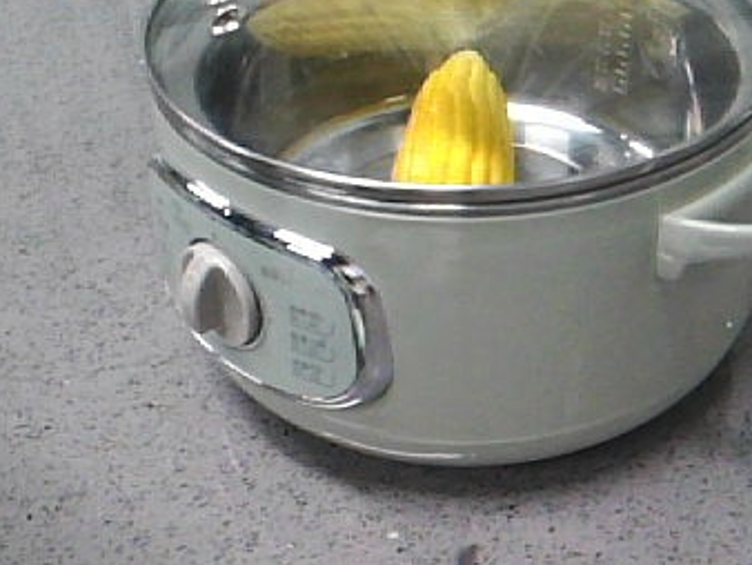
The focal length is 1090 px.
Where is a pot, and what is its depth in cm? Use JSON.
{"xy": [512, 321], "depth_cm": 35.3}
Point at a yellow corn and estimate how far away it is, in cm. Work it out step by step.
Location: (459, 130)
Opposite edges: (410, 116), (506, 116)
Size in the image = 506 - 410 = 96 px
Actual size ≈ 3.9 cm
Depth = focal length · actual size / size in the image = 1090 · 3.9 / 96 = 44.3 cm
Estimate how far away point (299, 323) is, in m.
0.363
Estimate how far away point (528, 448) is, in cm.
39.7
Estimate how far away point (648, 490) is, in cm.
42.0
